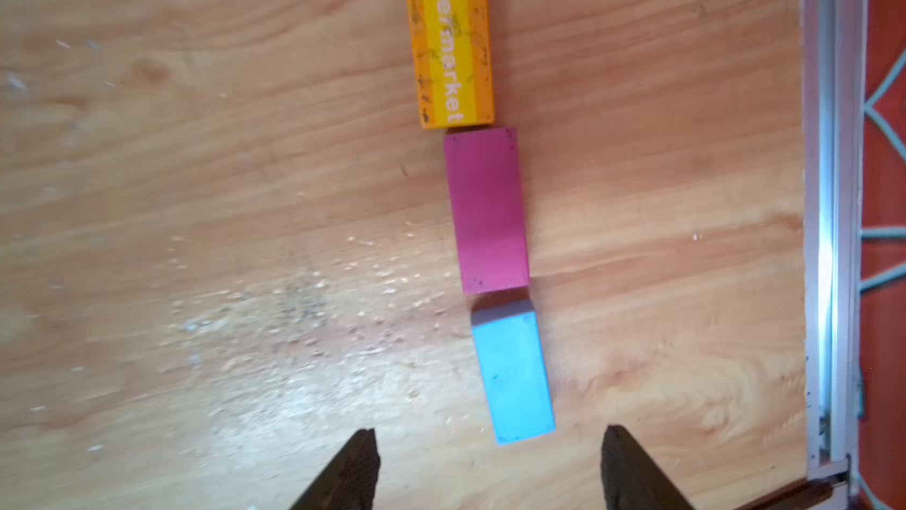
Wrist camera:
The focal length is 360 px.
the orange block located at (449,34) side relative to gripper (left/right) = left
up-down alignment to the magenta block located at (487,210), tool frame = up by 34 millimeters
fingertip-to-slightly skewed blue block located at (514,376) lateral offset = right by 8 millimeters
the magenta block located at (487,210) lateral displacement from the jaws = left by 3 millimeters
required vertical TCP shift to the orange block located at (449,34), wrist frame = up by 93 millimeters
